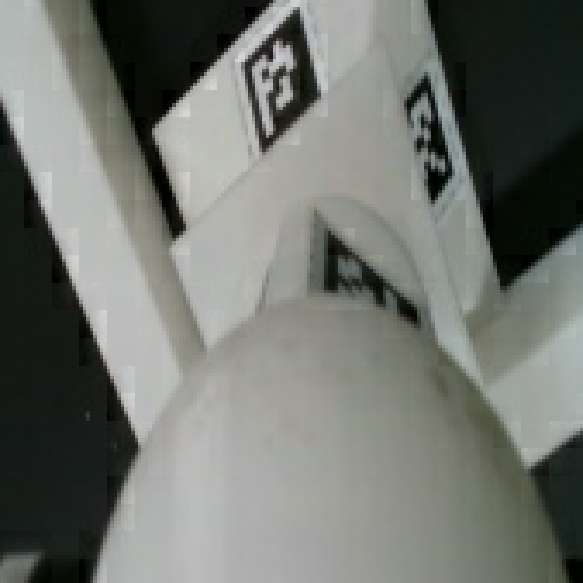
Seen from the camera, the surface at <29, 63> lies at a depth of 6.0 in.
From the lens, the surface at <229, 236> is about 5.0 in away.
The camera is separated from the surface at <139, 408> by 6.6 in.
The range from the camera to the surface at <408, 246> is 4.9 in.
